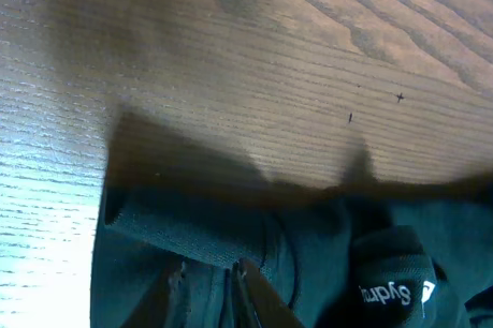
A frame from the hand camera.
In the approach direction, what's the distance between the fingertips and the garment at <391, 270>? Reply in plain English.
The forward distance from the fingertips along the gripper's axis to the garment at <391, 270> is 6.4 centimeters.
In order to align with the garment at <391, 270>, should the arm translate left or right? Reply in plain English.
The side of the gripper that the garment at <391, 270> is on is the right.
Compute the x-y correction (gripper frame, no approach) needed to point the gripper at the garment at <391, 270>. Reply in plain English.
Aligning the claw with the garment at <391, 270> in the end effector's frame takes 9.4 centimeters right and 6.2 centimeters down.
